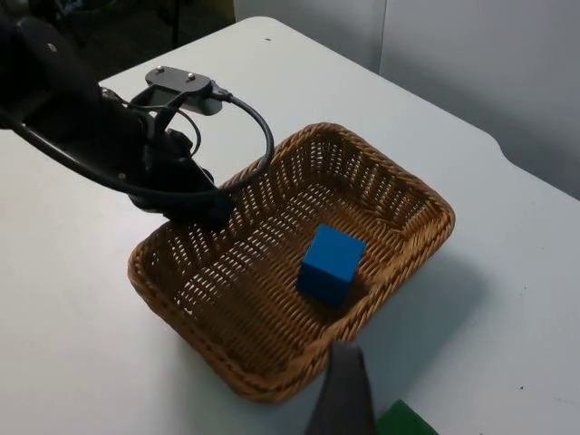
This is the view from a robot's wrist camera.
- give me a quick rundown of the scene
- A brown wicker basket with a blue block inside sits on a white surface. A black robot arm with a cable reaches over the basket from the left. Something green is partly visible at the bottom edge, next to a blurry dark shape.
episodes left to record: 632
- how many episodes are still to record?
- 632 episodes
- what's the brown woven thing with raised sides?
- It's a wicker basket.
- Range to the basket located at (398, 190)?
- Approximately 613 millimeters.
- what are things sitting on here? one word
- Table
- am i right that the blue cube located at (332, 262) is further from camera than the surface at (118, 257)
- Nope.
